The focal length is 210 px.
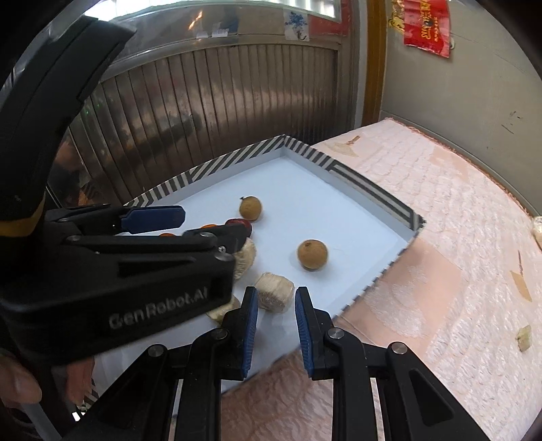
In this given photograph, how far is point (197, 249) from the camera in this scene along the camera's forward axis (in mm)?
81

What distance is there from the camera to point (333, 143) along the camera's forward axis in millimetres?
336

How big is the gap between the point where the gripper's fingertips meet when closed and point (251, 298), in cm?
2.5

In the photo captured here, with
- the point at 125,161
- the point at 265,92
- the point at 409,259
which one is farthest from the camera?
the point at 265,92

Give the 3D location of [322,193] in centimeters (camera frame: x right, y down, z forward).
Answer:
(6.0, -5.7, 23.9)

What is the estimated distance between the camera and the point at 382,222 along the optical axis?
205 mm

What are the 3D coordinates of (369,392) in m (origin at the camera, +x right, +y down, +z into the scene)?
(0.028, 0.044, 0.044)

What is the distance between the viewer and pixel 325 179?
250mm

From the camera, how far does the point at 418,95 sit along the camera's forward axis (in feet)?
1.42

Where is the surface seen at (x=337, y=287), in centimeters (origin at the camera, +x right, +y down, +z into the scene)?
(5.3, 3.8, 16.3)

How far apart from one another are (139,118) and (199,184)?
0.535 ft

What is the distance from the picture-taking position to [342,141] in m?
0.34

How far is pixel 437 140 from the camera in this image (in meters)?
0.39

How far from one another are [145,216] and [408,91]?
802 millimetres

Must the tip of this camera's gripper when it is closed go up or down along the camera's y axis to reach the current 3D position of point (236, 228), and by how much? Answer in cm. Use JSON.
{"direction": "up", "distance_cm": 4.4}

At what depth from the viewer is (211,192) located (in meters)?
0.25

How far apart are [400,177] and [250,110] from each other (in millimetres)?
310

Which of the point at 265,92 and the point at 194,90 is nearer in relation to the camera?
the point at 194,90

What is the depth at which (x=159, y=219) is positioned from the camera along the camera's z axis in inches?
5.63

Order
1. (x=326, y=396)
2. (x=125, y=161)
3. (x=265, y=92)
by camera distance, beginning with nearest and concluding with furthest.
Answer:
(x=326, y=396), (x=125, y=161), (x=265, y=92)

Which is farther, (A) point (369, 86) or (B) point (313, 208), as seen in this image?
(A) point (369, 86)

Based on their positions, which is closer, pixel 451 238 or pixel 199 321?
pixel 199 321

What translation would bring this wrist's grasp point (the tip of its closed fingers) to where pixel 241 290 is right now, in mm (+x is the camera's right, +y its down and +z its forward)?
(-27, 4, 38)

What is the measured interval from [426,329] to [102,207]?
268mm

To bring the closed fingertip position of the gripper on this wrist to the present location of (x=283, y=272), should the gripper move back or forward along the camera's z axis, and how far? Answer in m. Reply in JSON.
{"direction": "forward", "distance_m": 0.046}

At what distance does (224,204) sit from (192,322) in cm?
13.9

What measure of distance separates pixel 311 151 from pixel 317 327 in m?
0.23
